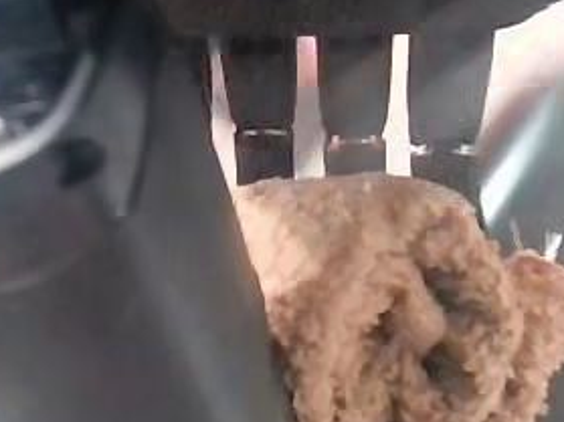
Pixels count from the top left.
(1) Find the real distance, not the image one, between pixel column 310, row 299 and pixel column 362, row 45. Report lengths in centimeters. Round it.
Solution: That's roughly 5 centimeters.
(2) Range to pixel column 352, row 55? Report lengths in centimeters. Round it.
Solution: Somewhere near 11 centimeters.
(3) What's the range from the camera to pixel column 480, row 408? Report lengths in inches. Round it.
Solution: It's roughly 3 inches from the lens.
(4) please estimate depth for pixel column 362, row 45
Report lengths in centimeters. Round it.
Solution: Maybe 11 centimeters.
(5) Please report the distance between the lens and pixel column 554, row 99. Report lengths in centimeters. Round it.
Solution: Approximately 21 centimeters.
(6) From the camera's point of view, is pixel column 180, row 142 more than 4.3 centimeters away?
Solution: Yes
